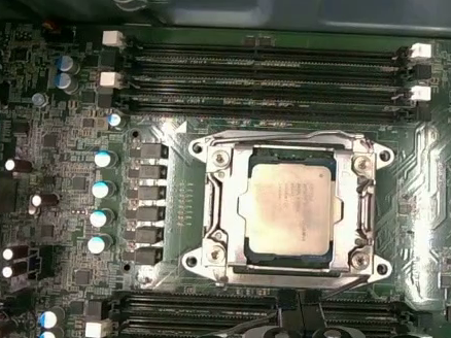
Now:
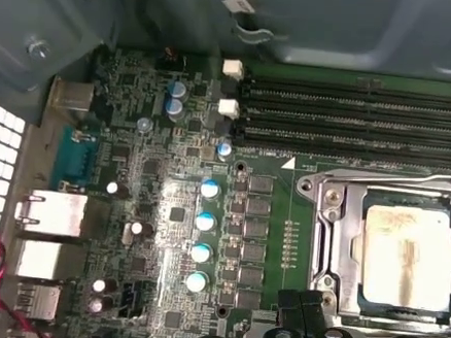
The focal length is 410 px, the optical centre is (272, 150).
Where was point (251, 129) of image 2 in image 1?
[143, 96]
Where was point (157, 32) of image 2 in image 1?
[30, 8]
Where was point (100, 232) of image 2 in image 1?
[9, 205]
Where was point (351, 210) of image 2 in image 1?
[238, 170]
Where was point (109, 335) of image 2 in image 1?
[28, 294]
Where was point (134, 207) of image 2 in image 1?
[38, 179]
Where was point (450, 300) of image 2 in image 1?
[330, 246]
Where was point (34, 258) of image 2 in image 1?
out of view
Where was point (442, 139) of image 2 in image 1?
[330, 93]
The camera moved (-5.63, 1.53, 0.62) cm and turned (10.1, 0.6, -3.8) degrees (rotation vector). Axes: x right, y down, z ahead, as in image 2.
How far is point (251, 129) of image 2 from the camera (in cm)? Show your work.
Match in image 1: (143, 96)
Lens distortion: small
With the camera's turn undone = (143, 96) rotated by (-10.1, -0.6, 3.8) degrees = (141, 160)
Parallax in x = 141 - 251 = -110 px
Pixels from centre = 141 - 272 = -131 px
Depth = (focal length × move right - pixels from centre × move ahead) / parallax = (410 × (-5.63) - (-131) × 0.62) / (-110) = (-2308.3 - (-81.22)) / (-110) = -2227.08 / (-110) = 20.2 cm
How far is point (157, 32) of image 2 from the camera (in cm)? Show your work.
Match in image 1: (30, 8)
Lens distortion: small
With the camera's turn undone = (30, 8) rotated by (-10.1, -0.6, 3.8) degrees = (43, 69)
Parallax in x = 43 - 157 = -114 px
Pixels from centre = 43 - 272 = -229 px
Depth = (focal length × move right - pixels from centre × move ahead) / parallax = (410 × (-5.63) - (-229) × 0.62) / (-114) = (-2308.3 - (-141.98)) / (-114) = -2166.32 / (-114) = 19.0 cm
